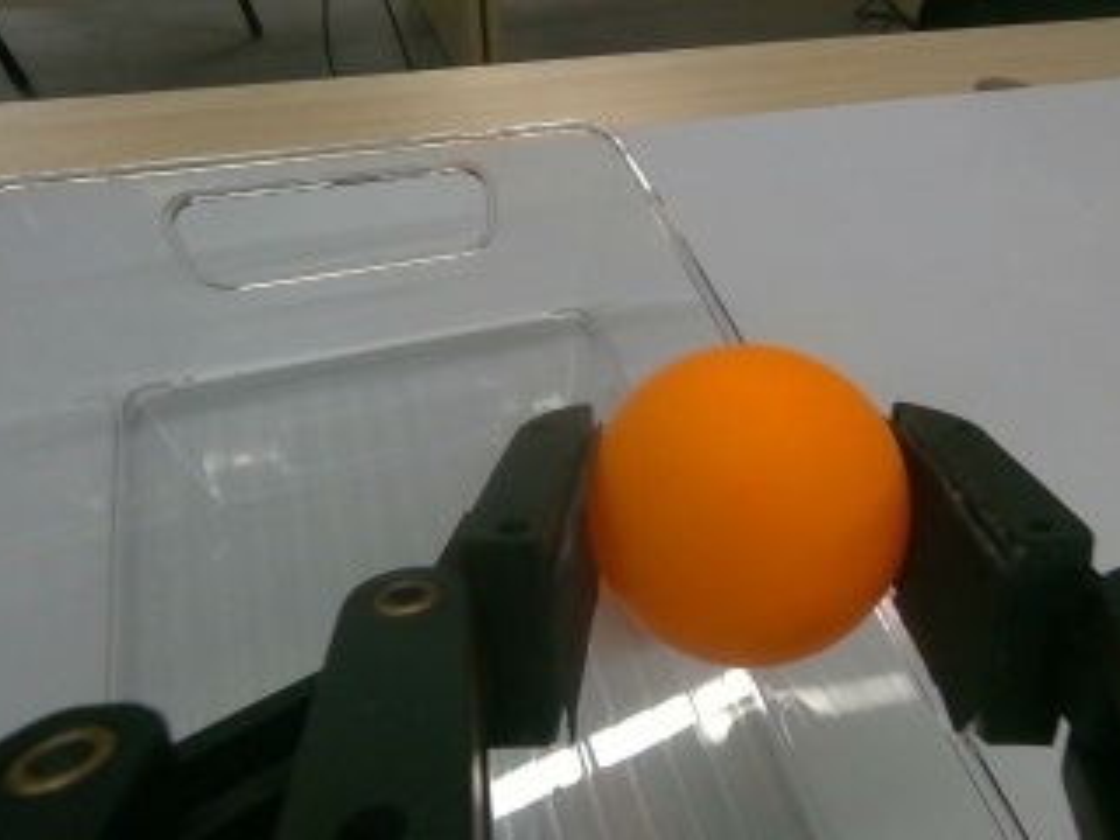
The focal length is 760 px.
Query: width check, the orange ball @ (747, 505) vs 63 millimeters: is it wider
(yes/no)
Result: No.
